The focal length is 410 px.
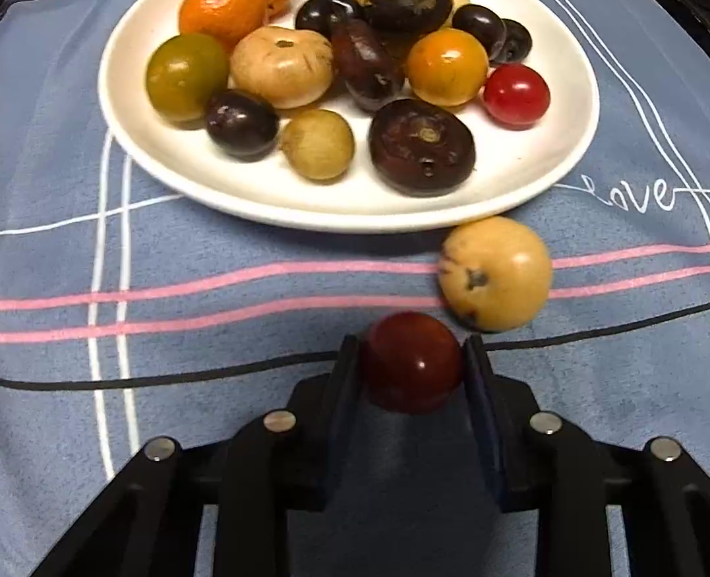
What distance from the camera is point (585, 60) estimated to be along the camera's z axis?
16.8cm

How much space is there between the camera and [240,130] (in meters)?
0.140

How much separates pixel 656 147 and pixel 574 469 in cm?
22.4

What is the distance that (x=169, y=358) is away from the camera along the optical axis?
0.434 feet

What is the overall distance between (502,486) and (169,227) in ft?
0.474

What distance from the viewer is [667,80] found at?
213 mm

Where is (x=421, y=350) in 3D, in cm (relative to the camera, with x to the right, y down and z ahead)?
(1.8, 1.8, 11.3)

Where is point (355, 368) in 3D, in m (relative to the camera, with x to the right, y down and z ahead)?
(0.000, 0.022, 0.111)

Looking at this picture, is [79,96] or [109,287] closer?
[109,287]

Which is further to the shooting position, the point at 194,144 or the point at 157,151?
the point at 194,144

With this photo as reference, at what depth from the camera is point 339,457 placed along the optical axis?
86mm

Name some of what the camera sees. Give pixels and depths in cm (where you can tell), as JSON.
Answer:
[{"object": "cloth", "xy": [49, 418]}, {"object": "plate", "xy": [550, 167], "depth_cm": 13.6}]

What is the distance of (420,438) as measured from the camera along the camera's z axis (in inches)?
5.10

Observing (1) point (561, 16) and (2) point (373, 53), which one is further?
(1) point (561, 16)

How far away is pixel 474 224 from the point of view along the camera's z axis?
12.7 cm

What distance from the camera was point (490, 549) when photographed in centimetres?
11.4

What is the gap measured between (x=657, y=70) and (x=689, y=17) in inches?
34.13

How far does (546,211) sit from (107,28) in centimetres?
29.3
